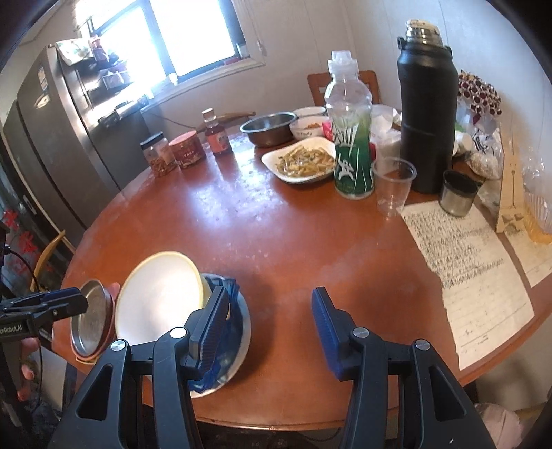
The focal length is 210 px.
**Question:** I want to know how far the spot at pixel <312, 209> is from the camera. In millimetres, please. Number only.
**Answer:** 343

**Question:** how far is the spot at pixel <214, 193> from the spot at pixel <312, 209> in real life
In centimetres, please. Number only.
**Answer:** 23.4

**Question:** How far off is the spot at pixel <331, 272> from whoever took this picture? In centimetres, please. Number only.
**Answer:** 25.5

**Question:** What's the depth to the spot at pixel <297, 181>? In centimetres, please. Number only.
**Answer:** 34.8

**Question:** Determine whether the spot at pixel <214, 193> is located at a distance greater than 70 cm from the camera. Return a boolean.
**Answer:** false

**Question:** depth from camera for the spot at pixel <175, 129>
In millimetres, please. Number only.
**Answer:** 1293

